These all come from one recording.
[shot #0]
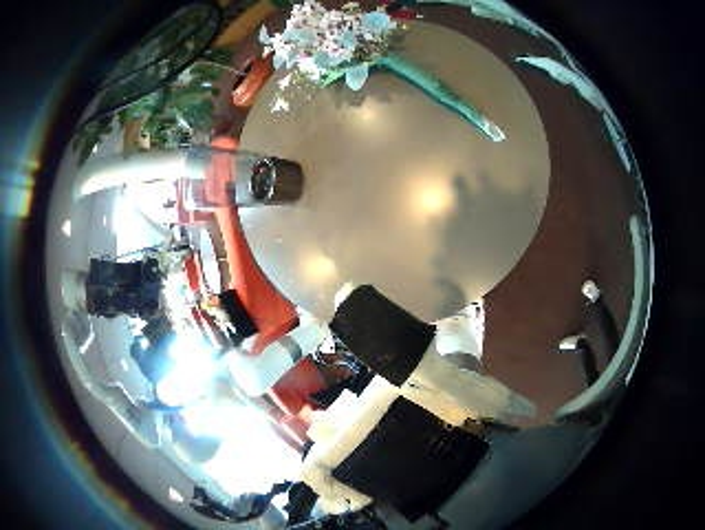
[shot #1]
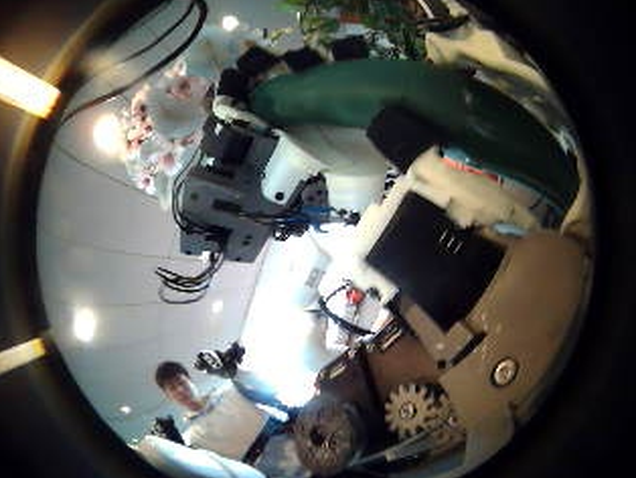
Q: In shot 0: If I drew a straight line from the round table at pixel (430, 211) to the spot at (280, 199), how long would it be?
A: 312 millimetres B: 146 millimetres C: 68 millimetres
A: A
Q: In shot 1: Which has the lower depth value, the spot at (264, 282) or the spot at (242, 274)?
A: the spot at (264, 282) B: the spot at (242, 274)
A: B
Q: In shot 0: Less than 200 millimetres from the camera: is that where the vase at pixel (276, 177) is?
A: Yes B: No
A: B
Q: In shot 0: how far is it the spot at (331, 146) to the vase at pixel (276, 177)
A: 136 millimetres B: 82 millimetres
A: A
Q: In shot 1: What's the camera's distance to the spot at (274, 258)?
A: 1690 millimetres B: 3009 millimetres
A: B
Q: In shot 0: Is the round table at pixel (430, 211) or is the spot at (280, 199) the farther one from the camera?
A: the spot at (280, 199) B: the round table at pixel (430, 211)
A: A
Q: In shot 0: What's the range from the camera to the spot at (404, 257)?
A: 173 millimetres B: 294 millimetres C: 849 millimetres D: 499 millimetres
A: B
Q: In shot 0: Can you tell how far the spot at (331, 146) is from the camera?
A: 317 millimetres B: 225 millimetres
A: A
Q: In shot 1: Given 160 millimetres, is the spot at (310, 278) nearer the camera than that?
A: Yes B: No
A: B
